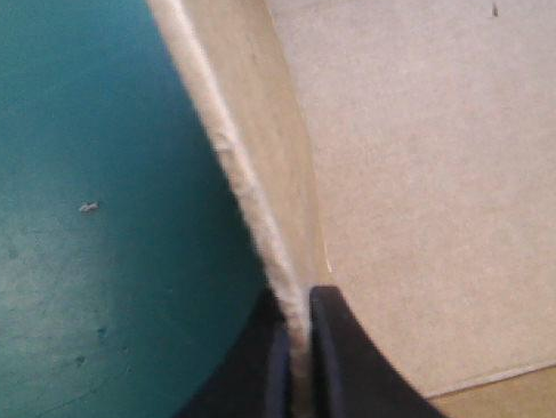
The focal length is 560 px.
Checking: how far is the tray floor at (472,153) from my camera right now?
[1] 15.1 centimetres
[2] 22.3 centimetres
2
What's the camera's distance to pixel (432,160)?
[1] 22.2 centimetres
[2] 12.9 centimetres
1
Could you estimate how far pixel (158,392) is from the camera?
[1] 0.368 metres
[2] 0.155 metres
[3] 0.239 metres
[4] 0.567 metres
3
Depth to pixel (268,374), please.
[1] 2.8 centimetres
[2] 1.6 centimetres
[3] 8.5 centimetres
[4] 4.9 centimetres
3
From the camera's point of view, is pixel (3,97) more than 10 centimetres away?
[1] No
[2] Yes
2
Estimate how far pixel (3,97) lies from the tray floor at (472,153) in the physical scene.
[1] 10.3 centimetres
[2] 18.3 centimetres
2
